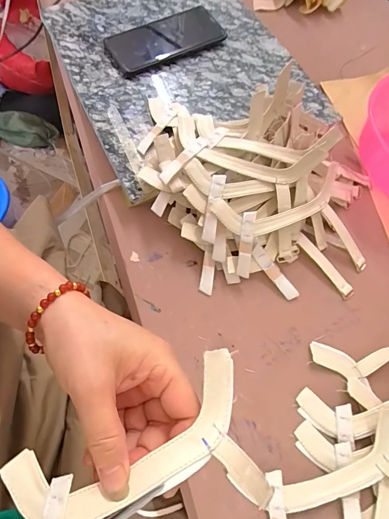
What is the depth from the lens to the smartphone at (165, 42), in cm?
47.2
